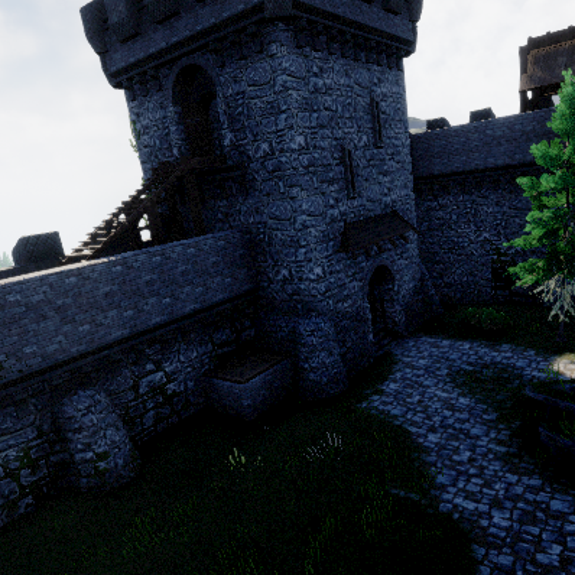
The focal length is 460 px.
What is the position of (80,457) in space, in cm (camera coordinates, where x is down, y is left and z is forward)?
(515, 621, 1413)

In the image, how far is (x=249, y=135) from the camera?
18.6 metres

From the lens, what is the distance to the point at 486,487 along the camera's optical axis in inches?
438

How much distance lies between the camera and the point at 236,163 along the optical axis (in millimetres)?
18687

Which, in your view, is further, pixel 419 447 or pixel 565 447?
pixel 419 447

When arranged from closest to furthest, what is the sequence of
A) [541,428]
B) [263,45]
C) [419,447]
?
[541,428] < [419,447] < [263,45]

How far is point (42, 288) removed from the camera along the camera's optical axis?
13.6m

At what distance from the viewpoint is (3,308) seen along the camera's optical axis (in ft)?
42.3

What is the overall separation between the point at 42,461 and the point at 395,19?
22.8 m

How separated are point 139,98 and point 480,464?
67.8ft

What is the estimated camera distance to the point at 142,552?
37.7 feet

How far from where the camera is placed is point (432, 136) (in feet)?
90.0

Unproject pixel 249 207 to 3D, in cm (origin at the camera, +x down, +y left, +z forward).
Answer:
(-328, 154, 1957)

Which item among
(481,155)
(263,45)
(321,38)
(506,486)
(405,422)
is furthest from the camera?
(481,155)

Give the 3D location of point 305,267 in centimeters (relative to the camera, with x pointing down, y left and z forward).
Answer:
(-74, -76, 1848)

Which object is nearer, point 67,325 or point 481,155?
point 67,325

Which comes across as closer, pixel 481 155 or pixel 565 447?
pixel 565 447

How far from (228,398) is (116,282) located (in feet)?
19.6

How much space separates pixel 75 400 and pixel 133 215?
6574mm

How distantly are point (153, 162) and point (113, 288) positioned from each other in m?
9.59

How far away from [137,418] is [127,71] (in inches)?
598

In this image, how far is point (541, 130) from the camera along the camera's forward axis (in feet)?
77.9

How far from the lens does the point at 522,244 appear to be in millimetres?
18090
